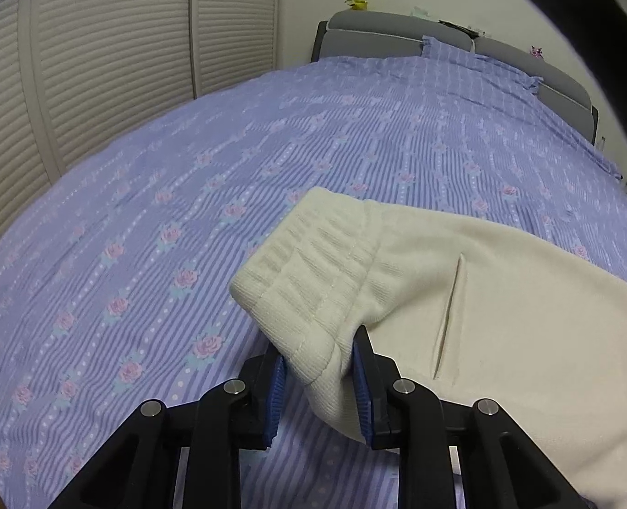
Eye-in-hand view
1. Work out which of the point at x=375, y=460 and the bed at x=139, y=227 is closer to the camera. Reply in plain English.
Comparing the point at x=375, y=460 and the bed at x=139, y=227, the smaller distance from the camera belongs to the point at x=375, y=460.
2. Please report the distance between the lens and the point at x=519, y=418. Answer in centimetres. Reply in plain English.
The point at x=519, y=418 appears at a camera distance of 9.9 cm.
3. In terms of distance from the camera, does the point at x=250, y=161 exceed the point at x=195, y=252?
Yes.
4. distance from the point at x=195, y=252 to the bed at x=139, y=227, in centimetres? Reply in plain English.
Between the point at x=195, y=252 and the bed at x=139, y=227, the distance is 8.2 cm.
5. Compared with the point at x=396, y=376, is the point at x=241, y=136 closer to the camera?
No.
